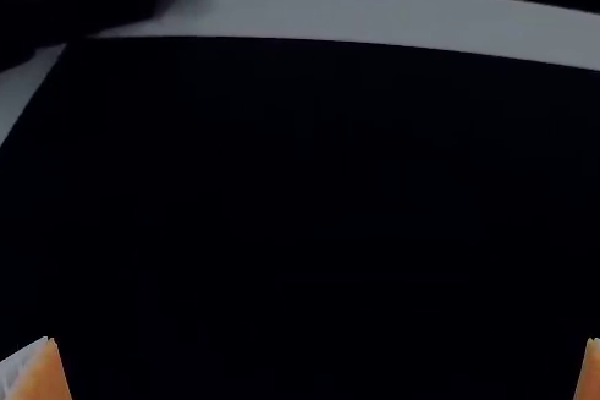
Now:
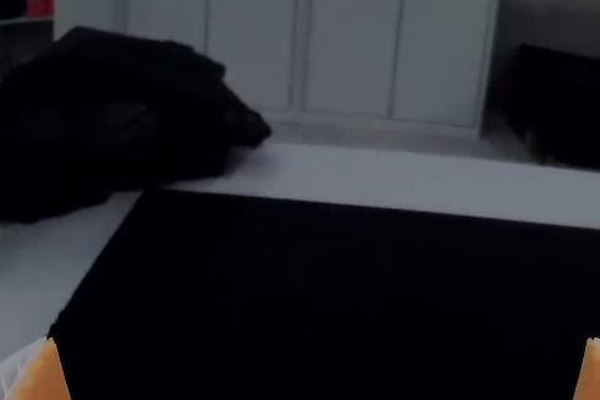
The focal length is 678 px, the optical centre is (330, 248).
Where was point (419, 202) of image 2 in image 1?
[364, 33]
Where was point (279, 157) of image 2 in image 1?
out of view
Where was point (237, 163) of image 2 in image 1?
[168, 3]
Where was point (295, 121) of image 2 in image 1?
out of view
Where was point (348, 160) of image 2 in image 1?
out of view
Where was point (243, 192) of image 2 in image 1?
[175, 32]
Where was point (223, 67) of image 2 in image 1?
out of view
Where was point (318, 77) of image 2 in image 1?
out of view
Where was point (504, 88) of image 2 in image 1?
out of view
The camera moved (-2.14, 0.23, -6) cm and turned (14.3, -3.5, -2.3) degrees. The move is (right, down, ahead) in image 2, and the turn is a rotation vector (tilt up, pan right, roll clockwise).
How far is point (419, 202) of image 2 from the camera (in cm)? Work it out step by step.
Same point in image 1: (364, 33)
Lens distortion: too large to triangulate
Estimated depth ~ 88.9 cm
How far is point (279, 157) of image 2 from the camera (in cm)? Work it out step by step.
Same point in image 1: out of view, so can't triangulate
Estimated depth ~ 101.1 cm
